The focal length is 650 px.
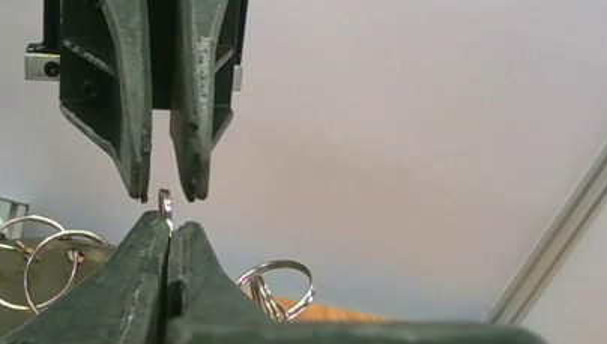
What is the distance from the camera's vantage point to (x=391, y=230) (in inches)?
35.94

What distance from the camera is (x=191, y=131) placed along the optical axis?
0.536ft

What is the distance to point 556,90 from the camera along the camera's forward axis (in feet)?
2.875

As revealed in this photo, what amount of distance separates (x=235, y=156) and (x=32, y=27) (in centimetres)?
28.4

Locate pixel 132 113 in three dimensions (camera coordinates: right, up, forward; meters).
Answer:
(-0.044, 0.015, 0.161)

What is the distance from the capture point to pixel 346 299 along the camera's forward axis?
3.120ft

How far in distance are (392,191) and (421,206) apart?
0.170 ft

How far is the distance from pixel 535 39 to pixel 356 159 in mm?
258

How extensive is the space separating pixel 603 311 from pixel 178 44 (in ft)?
2.837

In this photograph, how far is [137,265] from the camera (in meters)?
0.107

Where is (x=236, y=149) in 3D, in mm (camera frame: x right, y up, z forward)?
(-85, 28, 791)

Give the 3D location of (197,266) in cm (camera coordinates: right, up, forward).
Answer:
(-1.8, -1.6, 10.8)

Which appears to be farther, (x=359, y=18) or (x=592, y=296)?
(x=592, y=296)

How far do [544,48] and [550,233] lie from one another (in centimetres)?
28.1

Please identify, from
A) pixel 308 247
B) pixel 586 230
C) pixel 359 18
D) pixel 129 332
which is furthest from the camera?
pixel 586 230

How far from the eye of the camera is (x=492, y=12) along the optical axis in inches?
31.44

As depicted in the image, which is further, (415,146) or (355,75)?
(415,146)

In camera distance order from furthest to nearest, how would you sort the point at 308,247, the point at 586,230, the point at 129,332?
1. the point at 586,230
2. the point at 308,247
3. the point at 129,332

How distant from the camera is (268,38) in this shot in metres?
0.736

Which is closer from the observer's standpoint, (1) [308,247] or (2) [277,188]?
(2) [277,188]

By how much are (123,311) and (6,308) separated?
0.390 metres

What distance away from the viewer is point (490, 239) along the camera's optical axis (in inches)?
38.06

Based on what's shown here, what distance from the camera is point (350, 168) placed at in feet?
2.787
